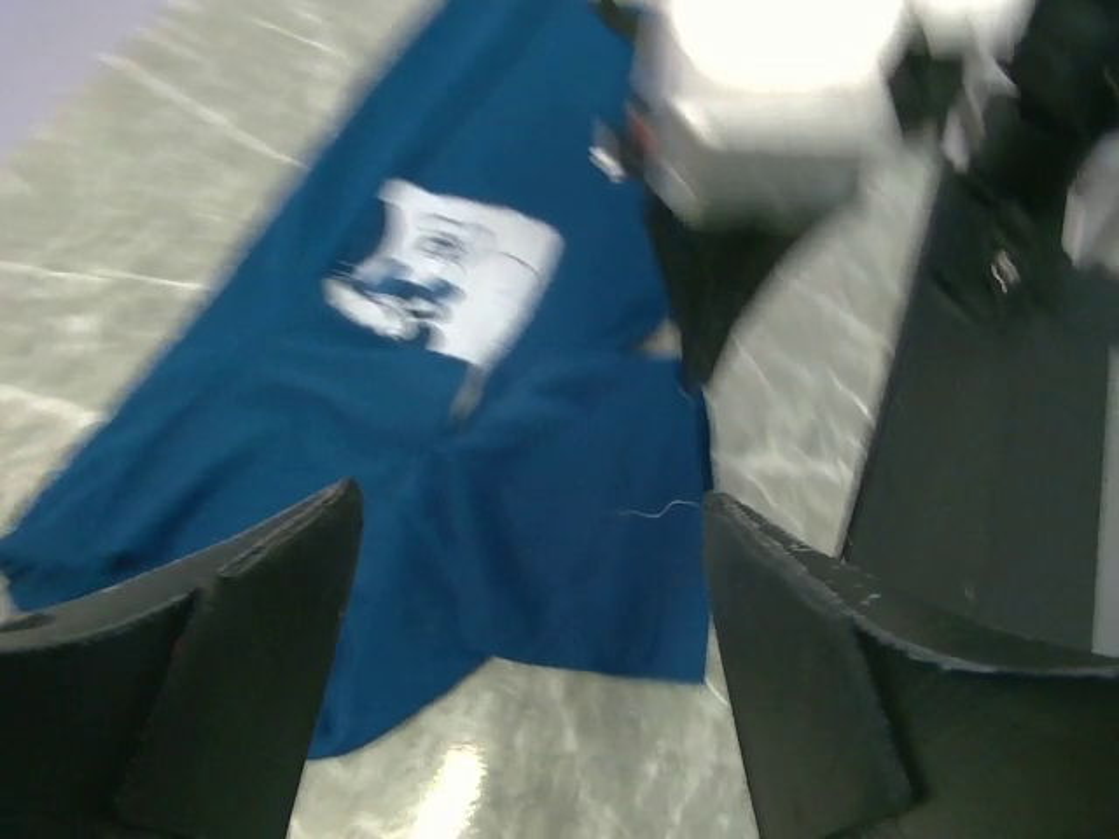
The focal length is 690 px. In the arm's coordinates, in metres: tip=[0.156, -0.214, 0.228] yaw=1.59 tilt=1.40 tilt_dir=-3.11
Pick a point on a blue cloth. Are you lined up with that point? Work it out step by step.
Blue cloth: at (530, 464)
Where the gripper would land if lowered straight down: (580, 676)
Error right in the picture ≈ -0.027 m
Error up in the picture ≈ 0.112 m
Picture right, in the arm's axes = (cos(yaw), sin(yaw)) = (cos(1.59), sin(1.59)) = (-0.019, 1.000)
Picture up, in the arm's axes = (-sin(yaw), cos(yaw)) = (-1.000, -0.019)
Move = error right × picture right + error up × picture up = -0.027 × (-0.019, 1.000) + 0.112 × (-1.000, -0.019) = (-0.111, -0.029) m
New position = tip + move = (0.156, -0.214) + (-0.111, -0.029) = (0.045, -0.243) m
Distance to move = √((-0.111)² + (-0.029)²) = 0.115 m
Lined up (within 0.02 m)? 0.115 ≥ 0.02, so no
